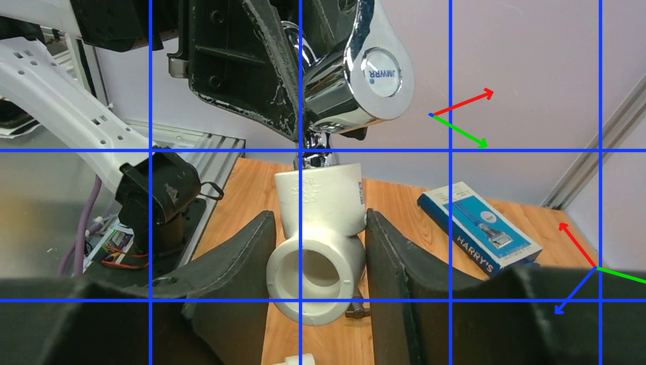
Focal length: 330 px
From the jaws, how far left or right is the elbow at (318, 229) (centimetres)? Right: 0.6 cm.
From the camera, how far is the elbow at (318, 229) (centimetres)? 12.3 cm.
